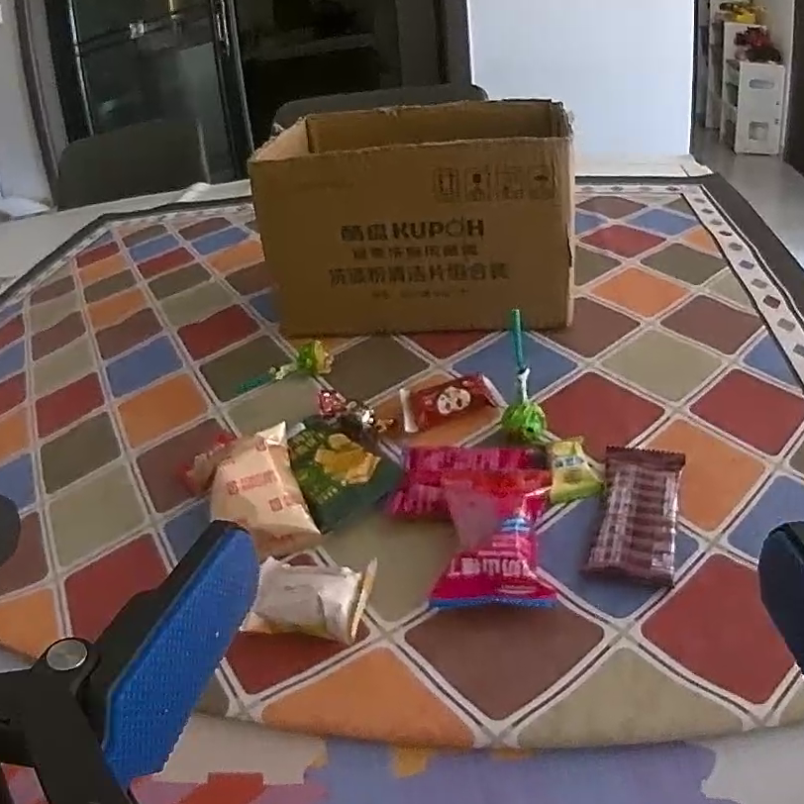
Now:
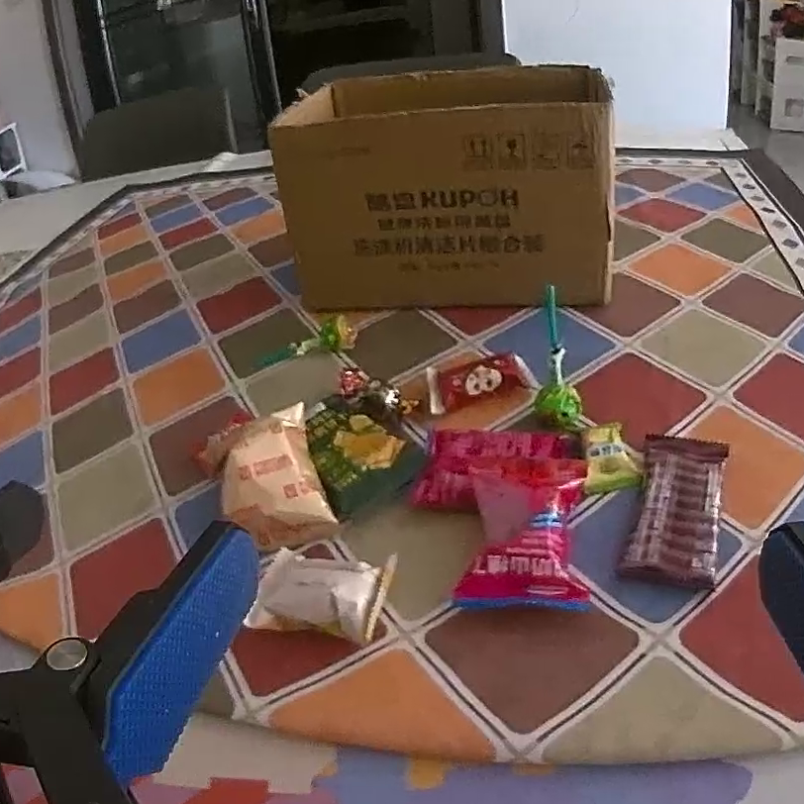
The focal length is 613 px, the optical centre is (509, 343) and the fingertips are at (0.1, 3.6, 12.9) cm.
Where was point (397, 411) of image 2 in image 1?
[373, 430]
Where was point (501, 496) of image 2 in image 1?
[472, 506]
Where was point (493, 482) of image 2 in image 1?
[464, 493]
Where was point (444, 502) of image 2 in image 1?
[419, 512]
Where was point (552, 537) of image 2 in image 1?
[520, 540]
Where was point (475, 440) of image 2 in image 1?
[447, 455]
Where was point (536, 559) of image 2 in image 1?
[506, 561]
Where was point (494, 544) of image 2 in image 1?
[467, 548]
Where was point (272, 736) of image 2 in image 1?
[265, 730]
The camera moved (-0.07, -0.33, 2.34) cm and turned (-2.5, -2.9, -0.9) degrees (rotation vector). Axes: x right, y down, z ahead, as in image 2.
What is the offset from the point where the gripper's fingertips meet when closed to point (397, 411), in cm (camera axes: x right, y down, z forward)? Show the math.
In image 1: (373, 430)
Lens distortion: too large to triangulate
Estimated depth: about 34.5 cm
Right of the camera = (x - centre x) * depth / focal length = (397 - 509) * 34.5 / 613 = -6.3 cm
Down from the camera = (y - centre y) * depth / focal length = (411 - 343) * 34.5 / 613 = 3.8 cm
Offset = (right, down, depth) - fingertips = (-6.3, 3.8, 34.5) - (0.1, 3.6, 12.9) = (-6.4, 0.2, 21.6) cm
Would the fingertips close on that exact spot? no
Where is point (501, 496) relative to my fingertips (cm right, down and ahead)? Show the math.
In image 1: (472, 506)
Lens distortion: small
Without the rotation = (472, 506) rotated by (2.5, 2.9, 0.9) degrees = (501, 477)
Disparity in y = 477 - 496 = -19 px
Pixels from centre = 477 - 343 = 134 px
Depth = (focal length * move down - pixels from centre * move ahead) / disparity = (613 * (-0.33) - 134 * 2.34) / (-19) = (-202.29 - 313.56) / (-19) = -515.85 / (-19) = 27.2 cm
Right of the camera = (x - centre x) * depth / focal length = (501 - 509) * 27.2 / 613 = -0.4 cm
Down from the camera = (y - centre y) * depth / focal length = (496 - 343) * 27.2 / 613 = 6.8 cm
Offset = (right, down, depth) - fingertips = (-0.4, 6.8, 27.2) - (0.1, 3.6, 12.9) = (-0.5, 3.2, 14.3) cm
Would the fingertips close on that exact spot? no
